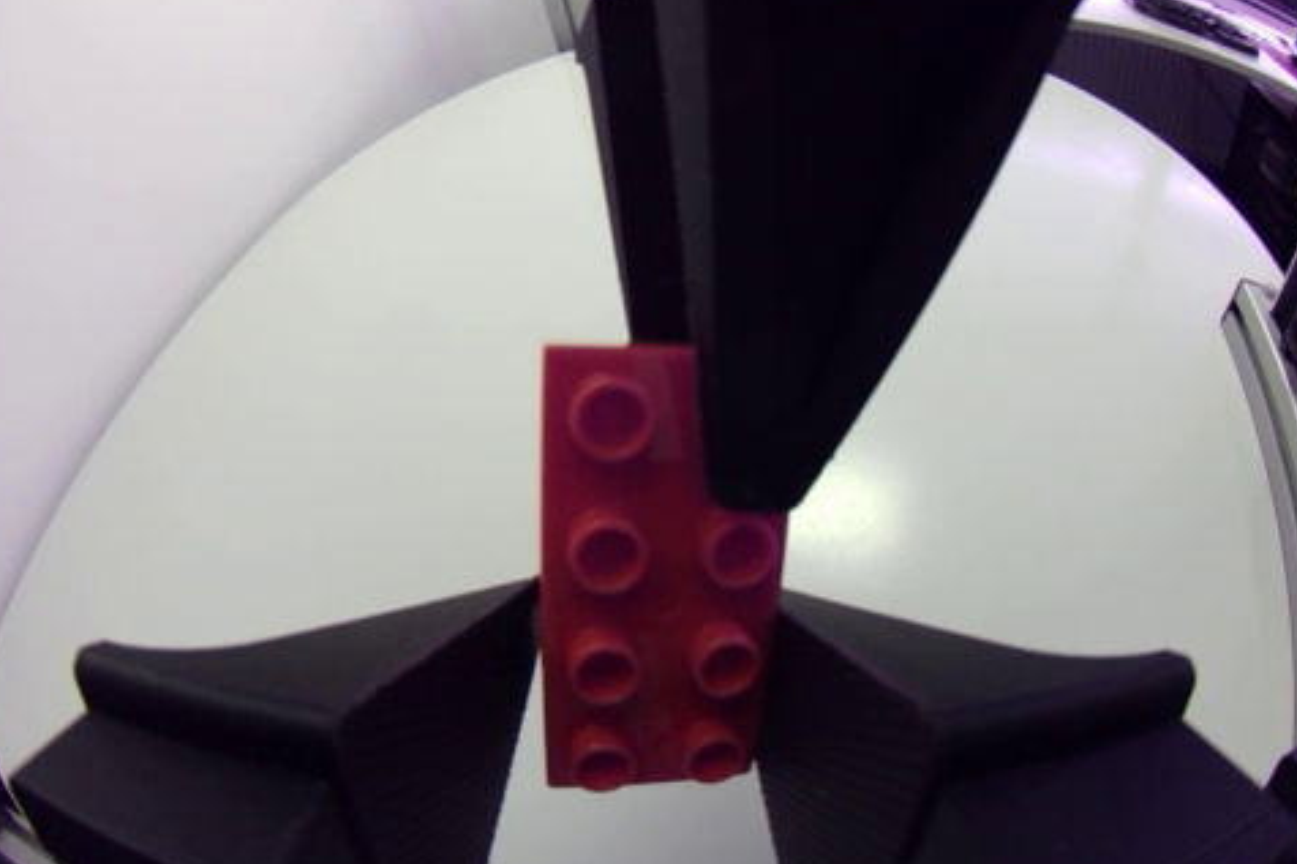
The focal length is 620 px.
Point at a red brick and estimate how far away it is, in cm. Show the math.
Pixel: (658, 573)
Edge pixels: (541, 565), (781, 568)
Apparent size = √((781 - 541)² + (568 - 565)²) = 240 px
Physical size ≈ 3.0 cm
Depth = focal length × physical size / apparent size = 620 × 3.0 / 240 = 7.8 cm
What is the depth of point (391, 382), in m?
0.36
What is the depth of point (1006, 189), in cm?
36.6
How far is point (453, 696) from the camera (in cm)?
6.0
